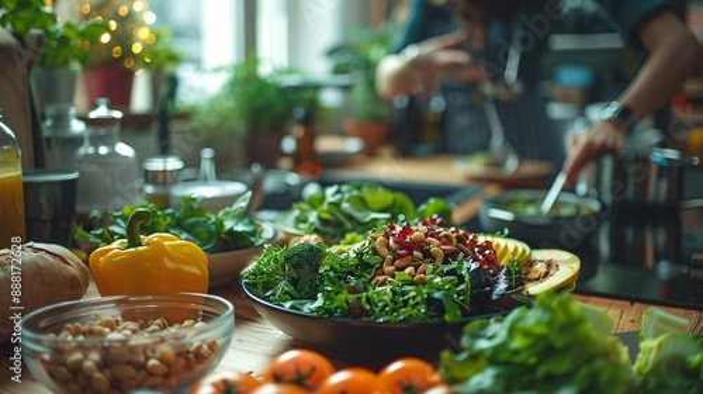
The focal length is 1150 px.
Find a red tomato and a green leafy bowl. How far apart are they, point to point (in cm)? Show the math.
Red tomato: at (300, 369), depth ~ 90.0 cm
Green leafy bowl: at (360, 332), depth ~ 104.1 cm
Offset in the image plane ~ 5.0 cm
Depth offset = 104.1 - 90.0 = 14.1 cm
Straight-line distance = sqrt(offset in the image plane**2 + depth offset**2) = sqrt(5.0**2 + 14.1**2) = 15.0 cm
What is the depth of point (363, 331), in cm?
103.9
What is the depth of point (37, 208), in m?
1.262
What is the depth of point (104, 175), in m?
1.390
